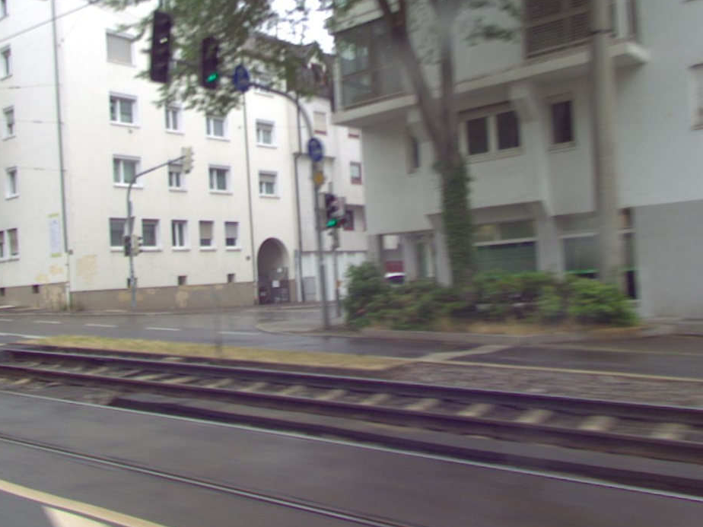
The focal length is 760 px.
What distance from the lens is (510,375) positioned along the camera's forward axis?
9920 millimetres

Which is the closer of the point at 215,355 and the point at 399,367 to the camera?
the point at 399,367

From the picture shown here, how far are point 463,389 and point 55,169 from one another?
27.2 meters

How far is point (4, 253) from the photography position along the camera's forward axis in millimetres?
34255

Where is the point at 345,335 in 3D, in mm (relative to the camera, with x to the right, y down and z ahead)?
(-176, 1536, 16621)

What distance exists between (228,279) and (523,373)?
29.9m

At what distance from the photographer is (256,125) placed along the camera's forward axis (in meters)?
41.1

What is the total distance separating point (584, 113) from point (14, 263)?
26178 mm

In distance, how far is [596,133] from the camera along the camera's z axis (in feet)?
60.0

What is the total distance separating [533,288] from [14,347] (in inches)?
406

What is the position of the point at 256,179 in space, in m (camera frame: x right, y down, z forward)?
(-5.18, -4.38, 40.50)

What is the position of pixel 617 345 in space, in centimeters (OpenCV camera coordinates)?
(455, 138, 1375)

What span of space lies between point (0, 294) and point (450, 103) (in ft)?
87.7

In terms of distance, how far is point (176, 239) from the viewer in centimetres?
3568

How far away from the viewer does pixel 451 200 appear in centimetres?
1643

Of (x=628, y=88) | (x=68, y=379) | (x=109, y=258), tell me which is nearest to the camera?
(x=68, y=379)

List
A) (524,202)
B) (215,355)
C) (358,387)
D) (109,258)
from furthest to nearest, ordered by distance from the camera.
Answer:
(109,258) > (524,202) > (215,355) > (358,387)

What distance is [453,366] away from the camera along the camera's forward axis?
10.6 meters

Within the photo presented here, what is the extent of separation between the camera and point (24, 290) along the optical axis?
33.3m

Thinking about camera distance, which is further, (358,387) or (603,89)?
(603,89)

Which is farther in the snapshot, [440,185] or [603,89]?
[440,185]

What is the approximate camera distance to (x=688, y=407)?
760cm

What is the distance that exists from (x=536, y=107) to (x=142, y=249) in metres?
20.9
